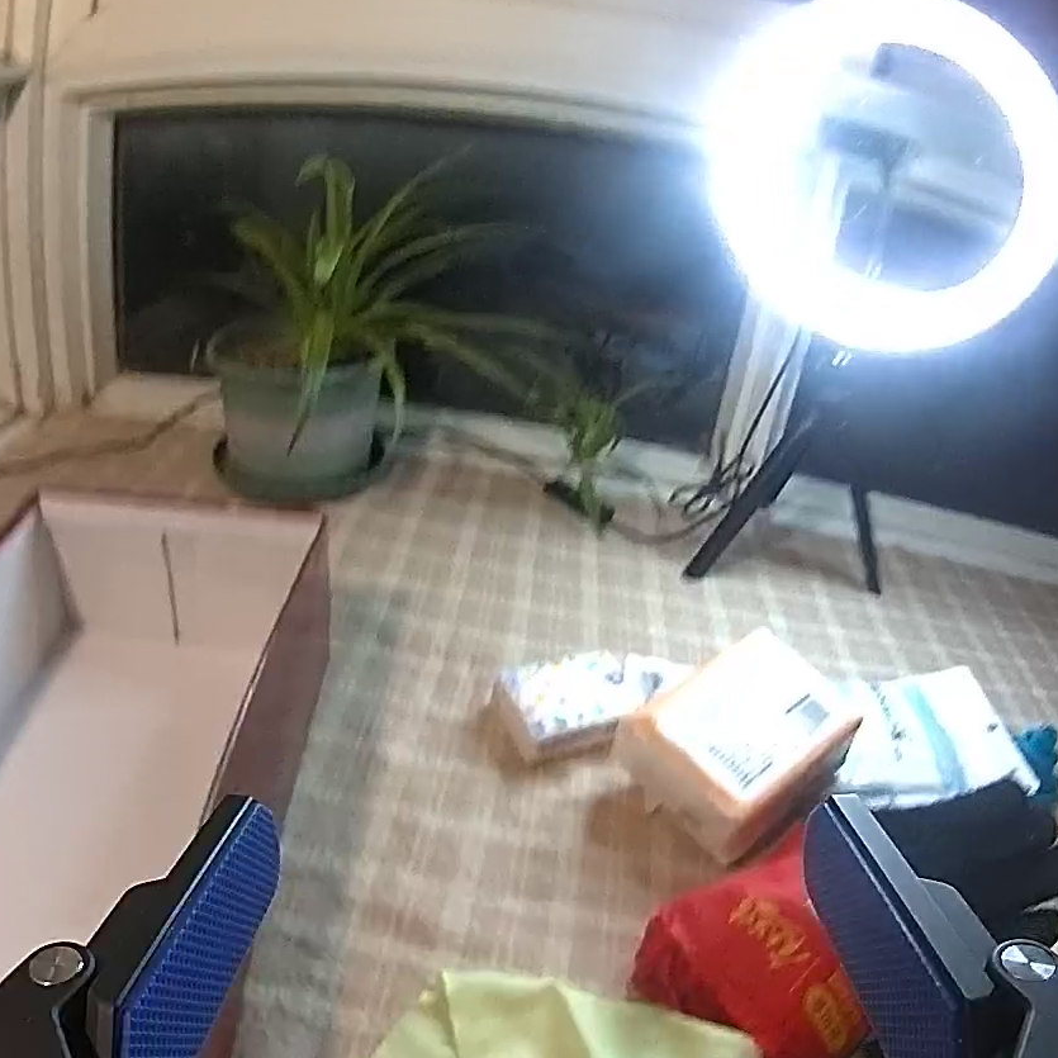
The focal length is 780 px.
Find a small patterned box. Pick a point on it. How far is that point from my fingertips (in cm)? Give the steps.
Where the fingertips would meet: pixel (540, 797), depth ≈ 13.1 cm
Small patterned box: pixel (556, 702), depth ≈ 42.8 cm
Ahead = object depth - fingertip depth = 42.8 - 13.1 = 29.7 cm
Right of the fingertips ≈ 0.9 cm
Down from the fingertips ≈ 2.5 cm
Total distance = sqrt(ahead^2 + right^2 + down^2) = sqrt(29.7^2 + 0.9^2 + 2.5^2) = 29.8 cm
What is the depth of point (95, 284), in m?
0.663
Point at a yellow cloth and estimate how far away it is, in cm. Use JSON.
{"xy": [556, 1056], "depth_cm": 27.8}
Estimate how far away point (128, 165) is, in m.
0.611
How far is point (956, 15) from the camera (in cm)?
33.8
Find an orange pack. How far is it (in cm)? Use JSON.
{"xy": [734, 740], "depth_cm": 37.3}
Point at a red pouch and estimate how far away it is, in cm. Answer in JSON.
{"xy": [748, 953], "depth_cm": 28.8}
